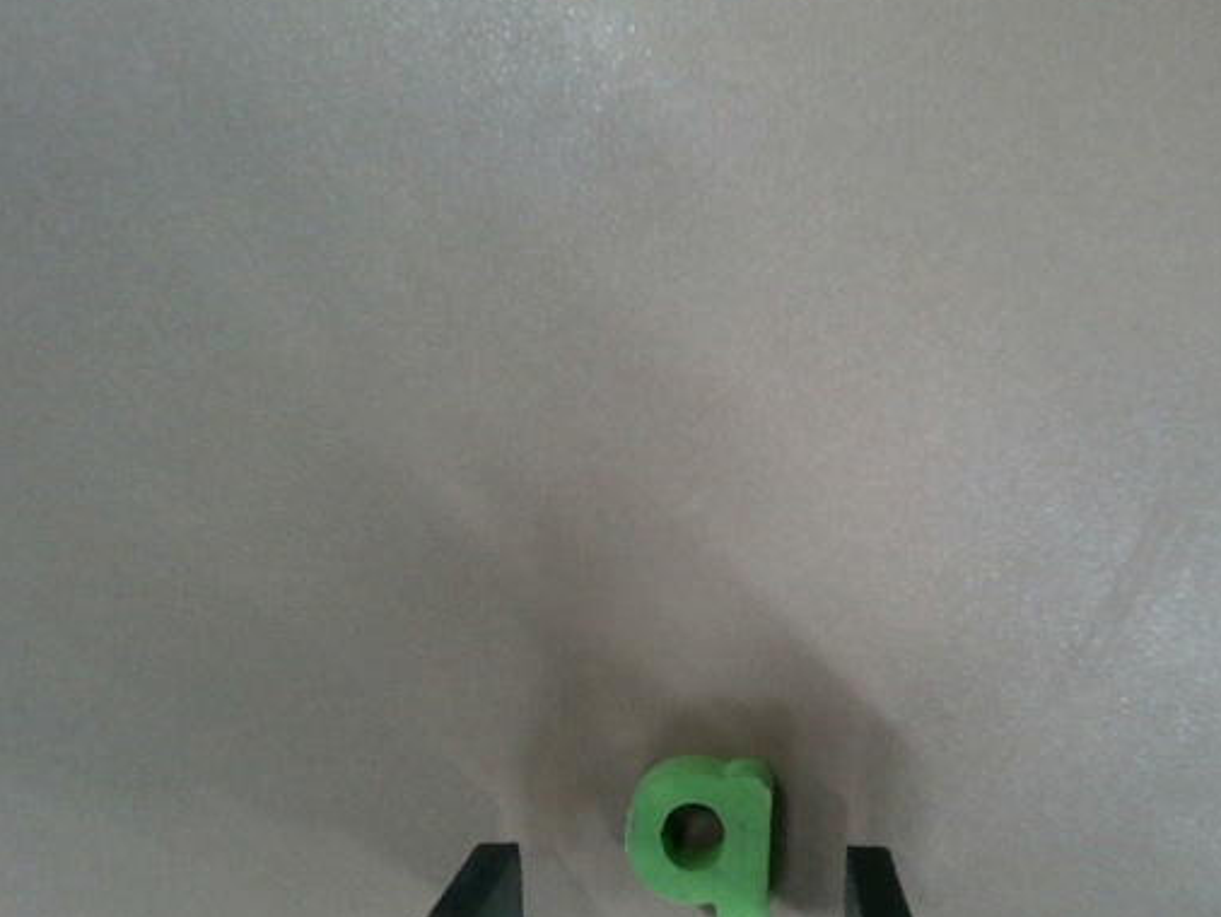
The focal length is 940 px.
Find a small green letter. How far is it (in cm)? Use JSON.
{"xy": [700, 814], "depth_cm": 15.6}
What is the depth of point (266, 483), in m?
0.15
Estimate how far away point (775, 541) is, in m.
0.15
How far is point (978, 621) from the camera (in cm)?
15.1
